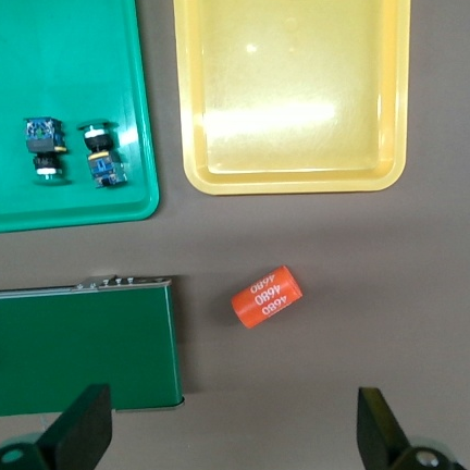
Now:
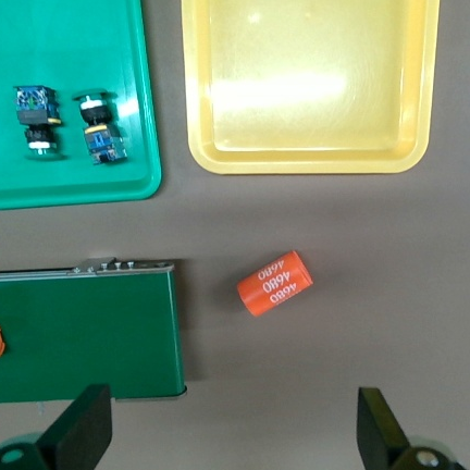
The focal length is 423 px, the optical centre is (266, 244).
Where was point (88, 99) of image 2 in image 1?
[92, 129]
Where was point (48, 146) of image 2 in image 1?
[54, 172]
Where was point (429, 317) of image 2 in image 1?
[415, 327]
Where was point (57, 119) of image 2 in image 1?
[63, 147]
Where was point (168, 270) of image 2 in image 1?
[165, 284]
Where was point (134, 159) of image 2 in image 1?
[133, 182]
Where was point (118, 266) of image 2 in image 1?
[118, 281]
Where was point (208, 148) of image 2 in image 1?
[202, 171]
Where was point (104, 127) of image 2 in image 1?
[106, 154]
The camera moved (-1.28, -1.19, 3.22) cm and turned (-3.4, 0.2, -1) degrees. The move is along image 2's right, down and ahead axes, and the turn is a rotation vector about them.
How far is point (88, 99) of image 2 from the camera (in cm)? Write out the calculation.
In image 1: (92, 129)
Lens distortion: small
Corrected for the turn = (92, 129) rotated by (3.4, -0.2, 1) degrees = (89, 98)
Disparity in x = 89 - 88 = 1 px, too small to triangulate
Estimated depth: about 44.8 cm
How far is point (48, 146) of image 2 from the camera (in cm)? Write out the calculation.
In image 1: (54, 172)
Lens distortion: small
Corrected for the turn = (54, 172) rotated by (3.4, -0.2, 1) degrees = (51, 142)
Disparity in y = 142 - 146 = -4 px, too small to triangulate
Estimated depth: about 46.3 cm
